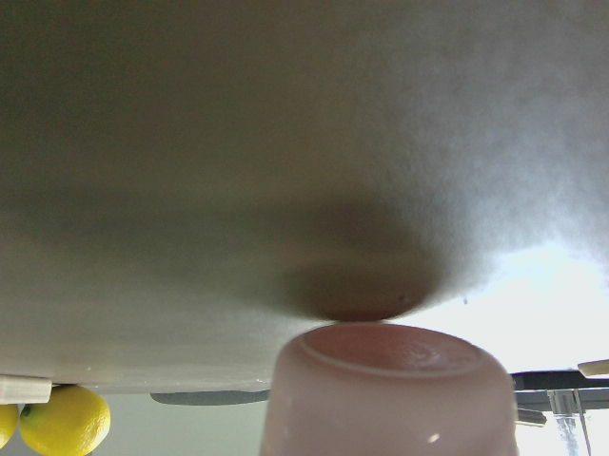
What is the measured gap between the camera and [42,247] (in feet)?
0.202

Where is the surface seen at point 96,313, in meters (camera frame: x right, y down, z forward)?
(-0.050, 0.021, 0.106)

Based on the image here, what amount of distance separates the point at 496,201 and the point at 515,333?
0.463ft

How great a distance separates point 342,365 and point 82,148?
6.3 cm

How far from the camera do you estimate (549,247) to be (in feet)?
0.228

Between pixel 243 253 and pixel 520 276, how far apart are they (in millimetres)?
56

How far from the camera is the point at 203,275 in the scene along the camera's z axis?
0.254ft

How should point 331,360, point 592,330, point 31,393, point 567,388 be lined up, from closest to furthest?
point 331,360 → point 592,330 → point 31,393 → point 567,388

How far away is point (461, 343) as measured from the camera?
98mm

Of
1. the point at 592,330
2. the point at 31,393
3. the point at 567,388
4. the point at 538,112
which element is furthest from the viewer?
the point at 567,388

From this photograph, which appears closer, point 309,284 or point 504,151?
point 504,151

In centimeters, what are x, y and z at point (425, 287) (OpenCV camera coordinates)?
(2.5, 1.3, 9.2)

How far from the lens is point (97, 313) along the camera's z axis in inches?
4.17

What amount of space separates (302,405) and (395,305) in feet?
0.127

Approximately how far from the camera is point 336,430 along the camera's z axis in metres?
0.077

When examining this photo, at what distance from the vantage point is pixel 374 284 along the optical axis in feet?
0.291

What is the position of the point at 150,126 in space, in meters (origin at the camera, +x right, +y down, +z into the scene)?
(-0.013, -0.008, 0.036)

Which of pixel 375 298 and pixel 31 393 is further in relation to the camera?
pixel 31 393

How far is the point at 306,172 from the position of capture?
0.144 feet

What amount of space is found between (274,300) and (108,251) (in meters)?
0.043

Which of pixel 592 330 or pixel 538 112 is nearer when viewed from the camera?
pixel 538 112

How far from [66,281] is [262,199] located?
50mm

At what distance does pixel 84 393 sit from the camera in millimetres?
426
